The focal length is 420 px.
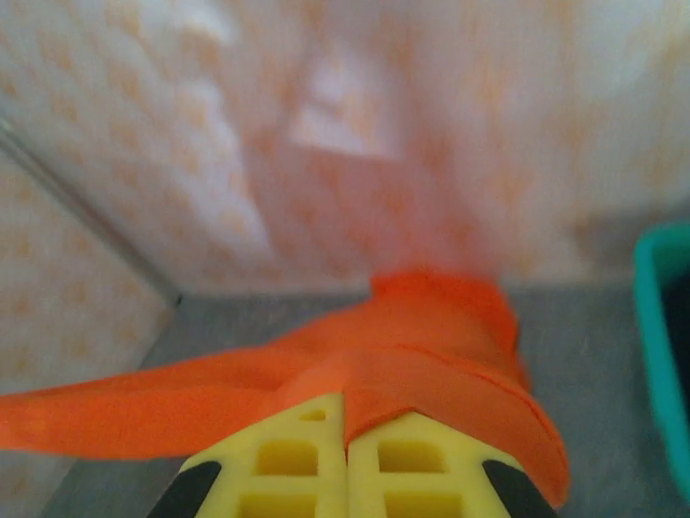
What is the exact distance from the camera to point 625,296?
49.7 centimetres

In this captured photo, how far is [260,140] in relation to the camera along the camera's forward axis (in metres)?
0.540

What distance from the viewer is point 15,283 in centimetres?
67.7

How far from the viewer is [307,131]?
0.508 metres

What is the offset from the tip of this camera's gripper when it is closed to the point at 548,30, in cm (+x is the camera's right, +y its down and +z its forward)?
(16.9, -22.6, 26.2)

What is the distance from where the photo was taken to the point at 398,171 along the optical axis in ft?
1.677

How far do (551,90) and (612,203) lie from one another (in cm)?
15.3

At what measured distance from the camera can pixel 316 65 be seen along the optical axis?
0.442 m

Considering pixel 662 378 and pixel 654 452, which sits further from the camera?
pixel 654 452

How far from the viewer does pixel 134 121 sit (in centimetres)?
58.3

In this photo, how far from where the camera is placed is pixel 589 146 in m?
0.417

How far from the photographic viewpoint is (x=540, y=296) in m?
0.544

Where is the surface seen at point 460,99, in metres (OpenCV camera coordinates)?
(0.112, -0.156, 0.422)

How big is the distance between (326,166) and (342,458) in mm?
497

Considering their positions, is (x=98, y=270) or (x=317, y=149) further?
(x=98, y=270)

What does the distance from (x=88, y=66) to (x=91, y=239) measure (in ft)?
1.189

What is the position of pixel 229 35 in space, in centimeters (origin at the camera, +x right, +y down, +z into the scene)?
(-12.8, -23.5, 44.6)

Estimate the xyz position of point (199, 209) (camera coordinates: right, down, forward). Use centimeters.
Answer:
(-24.4, -7.4, 68.5)

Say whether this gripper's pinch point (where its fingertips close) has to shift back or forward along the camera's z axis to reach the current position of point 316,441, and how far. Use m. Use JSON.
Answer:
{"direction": "back", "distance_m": 0.023}

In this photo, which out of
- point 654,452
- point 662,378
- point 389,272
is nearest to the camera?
point 662,378

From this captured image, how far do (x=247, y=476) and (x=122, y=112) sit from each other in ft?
2.094

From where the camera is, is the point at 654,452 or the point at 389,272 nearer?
the point at 654,452

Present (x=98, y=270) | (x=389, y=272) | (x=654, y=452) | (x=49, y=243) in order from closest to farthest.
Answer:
1. (x=654, y=452)
2. (x=389, y=272)
3. (x=49, y=243)
4. (x=98, y=270)

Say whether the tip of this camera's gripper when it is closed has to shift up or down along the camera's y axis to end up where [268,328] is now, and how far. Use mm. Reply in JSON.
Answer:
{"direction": "down", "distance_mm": 88}

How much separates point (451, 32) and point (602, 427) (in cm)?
40.5

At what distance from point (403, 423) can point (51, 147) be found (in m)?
0.813

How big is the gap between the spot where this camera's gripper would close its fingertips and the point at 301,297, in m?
0.647
